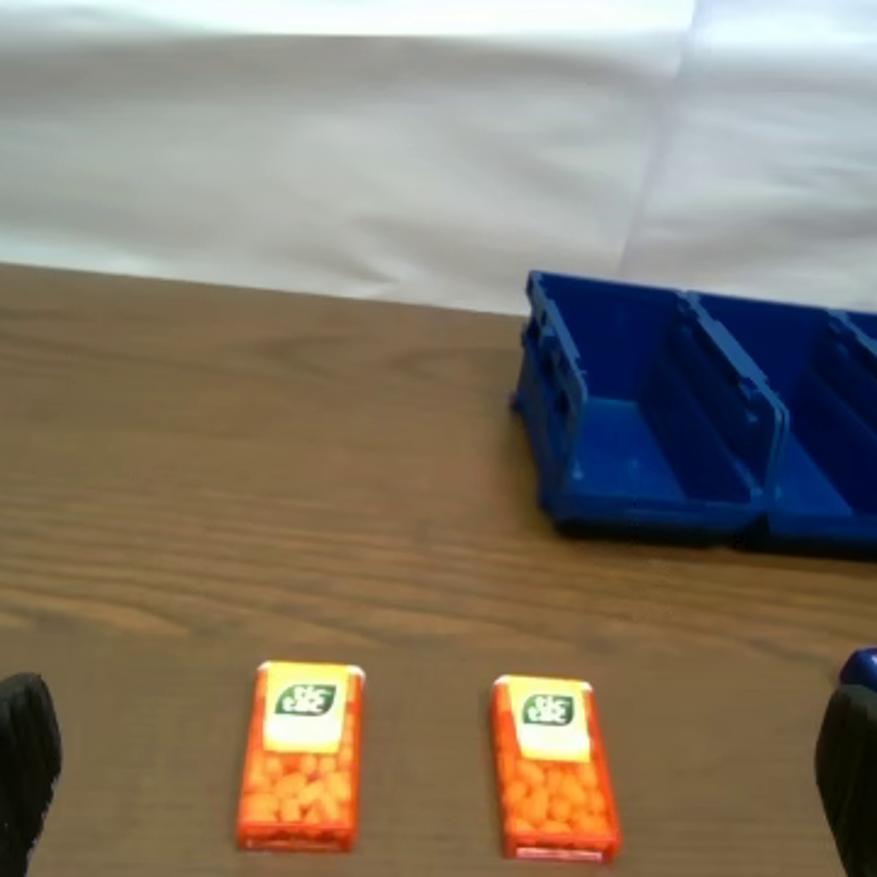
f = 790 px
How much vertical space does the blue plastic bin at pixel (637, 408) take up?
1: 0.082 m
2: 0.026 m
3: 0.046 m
1
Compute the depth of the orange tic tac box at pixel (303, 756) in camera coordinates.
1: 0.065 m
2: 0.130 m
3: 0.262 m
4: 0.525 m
3
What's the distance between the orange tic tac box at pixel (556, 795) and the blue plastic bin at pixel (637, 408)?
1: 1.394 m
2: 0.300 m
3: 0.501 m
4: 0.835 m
2
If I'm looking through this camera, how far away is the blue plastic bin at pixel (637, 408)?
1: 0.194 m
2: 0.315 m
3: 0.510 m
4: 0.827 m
3
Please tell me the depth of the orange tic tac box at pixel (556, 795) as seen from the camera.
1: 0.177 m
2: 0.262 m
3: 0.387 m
2
